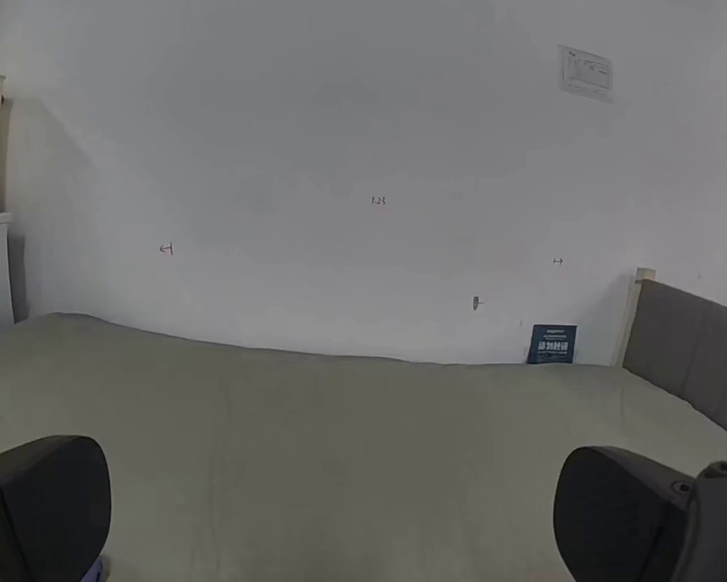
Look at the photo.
> When you look at this picture and think about how far things are from the camera, which would you say is nearer, the spot at (583, 429) or the spot at (421, 47)?
the spot at (583, 429)
> What distance separates the spot at (190, 57) from the camera?
roughly 985 mm
> What distance separates the spot at (17, 178) from the spot at (421, 47)?
roughly 1464 mm
> What distance is the spot at (343, 167) from the camera at?
roughly 1095 mm
> please estimate depth for the spot at (487, 2)
roughly 993 mm
> Checking: how far is the spot at (17, 178) from my camera right now?
roughly 1027 mm
> How far away does the spot at (191, 71) sit from the point where this was shot?
roughly 997 mm
